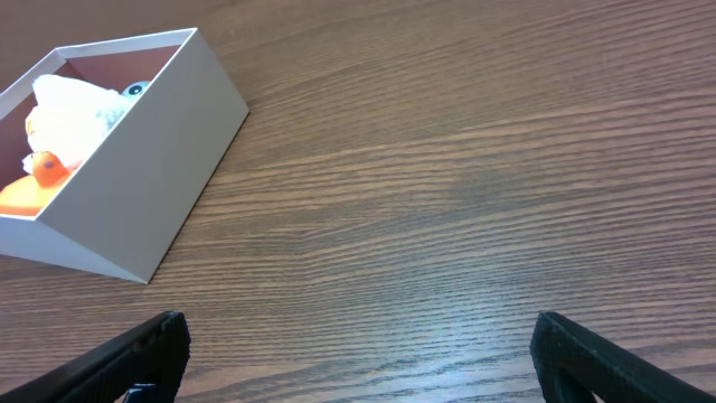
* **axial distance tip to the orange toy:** 0.177 metres
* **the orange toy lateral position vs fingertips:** left by 0.252 metres
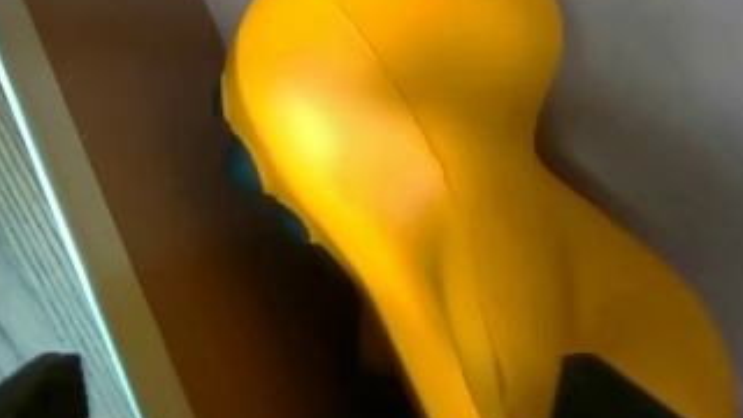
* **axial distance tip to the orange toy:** 0.041 metres
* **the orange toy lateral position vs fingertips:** right by 0.014 metres
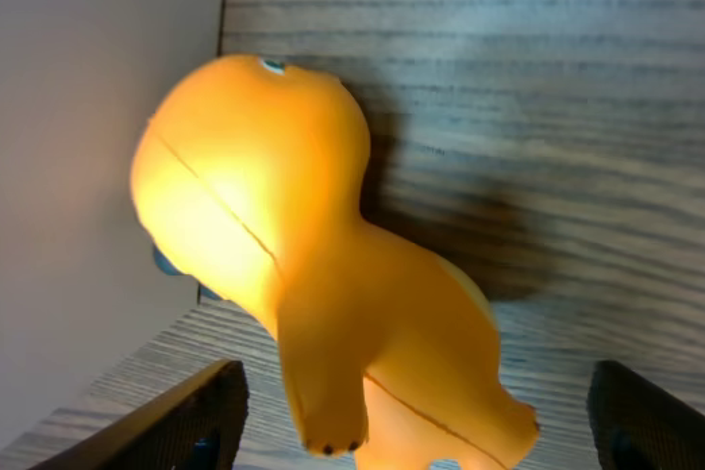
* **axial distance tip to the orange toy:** 0.019 metres
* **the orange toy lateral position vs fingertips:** left by 0.010 metres
